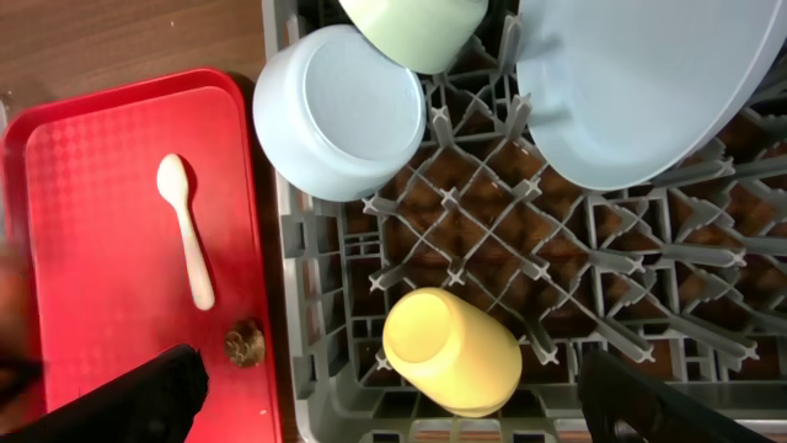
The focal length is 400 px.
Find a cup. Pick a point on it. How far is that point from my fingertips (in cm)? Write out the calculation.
Where the fingertips would meet: at (388, 367), depth ≈ 9.5 cm
Cup: at (449, 351), depth ≈ 23.0 cm
Forward = object depth − fingertip depth = 23.0 − 9.5 = 13.5 cm
Right of the fingertips ≈ 3.5 cm
Down from the fingertips ≈ 4.0 cm
Distance = √(forward² + right² + down²) = √(13.5² + 3.5² + 4.0²) = 14.5 cm
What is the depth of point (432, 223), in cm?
34.6
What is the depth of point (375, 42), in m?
0.249
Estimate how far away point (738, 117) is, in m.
0.289
